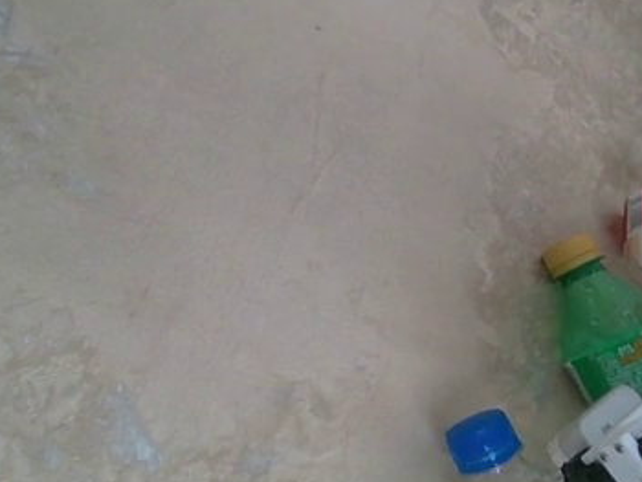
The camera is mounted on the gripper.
What's the distance from my viewpoint to the green bottle at pixel <628, 338>, in centimeters? A rough figure will do.
=> Close to 38 cm.
What's the distance from my viewpoint to the point at <66, 145>, in centimeters? A rough figure will do.
=> Close to 29 cm.
What's the distance from my viewpoint to the point at <545, 98>, in centimeters? A rough figure will do.
=> Close to 47 cm.
What's the distance from my viewpoint to the point at <331, 17>, in centimeters? A rough figure will do.
=> Close to 38 cm.
What's the distance from my viewpoint to the point at <376, 382>, in centimeters? A rough figure will do.
=> Close to 34 cm.
What's the distance from my viewpoint to the point at <287, 442>, in centimeters? A rough figure will do.
=> Close to 30 cm.
